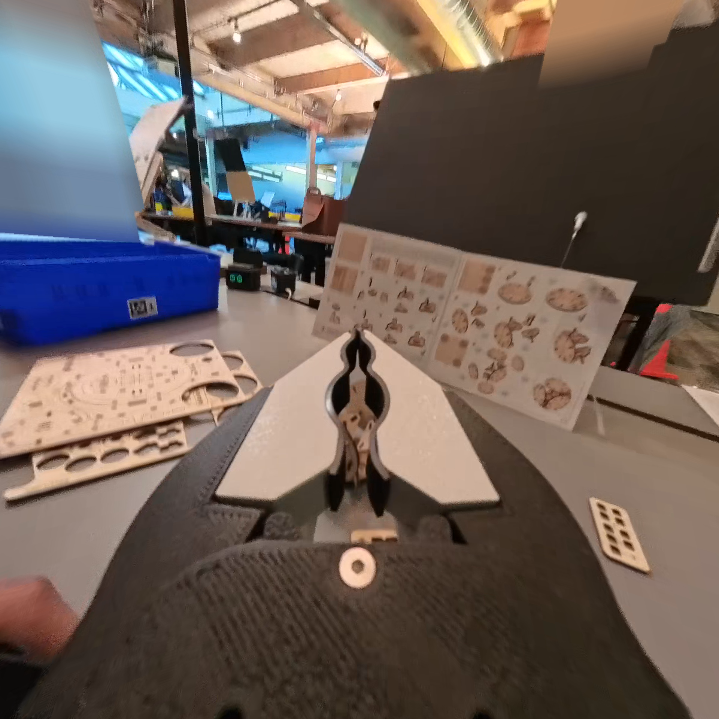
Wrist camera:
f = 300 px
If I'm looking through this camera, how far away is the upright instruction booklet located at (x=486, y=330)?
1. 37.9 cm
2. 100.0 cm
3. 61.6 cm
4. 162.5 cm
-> 1
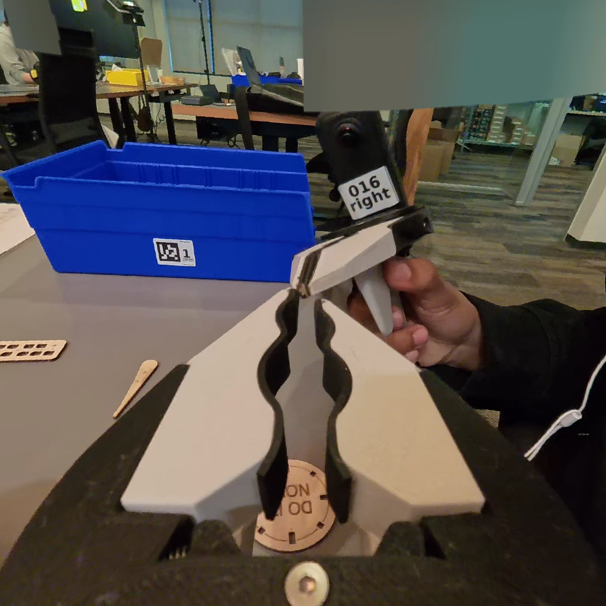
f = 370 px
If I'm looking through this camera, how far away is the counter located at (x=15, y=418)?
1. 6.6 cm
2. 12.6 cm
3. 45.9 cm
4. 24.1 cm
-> 4
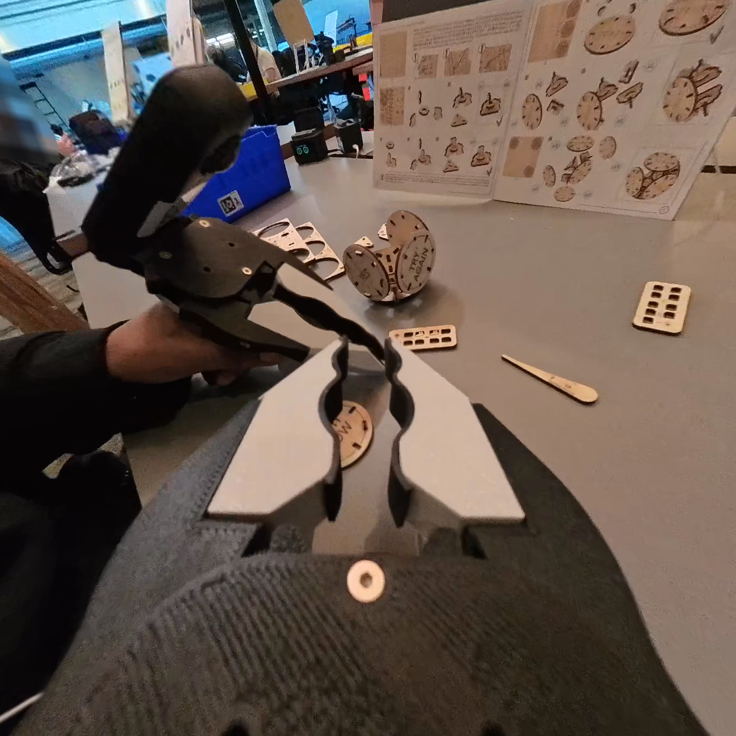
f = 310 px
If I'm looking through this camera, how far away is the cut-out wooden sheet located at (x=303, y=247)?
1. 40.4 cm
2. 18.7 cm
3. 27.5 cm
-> 1
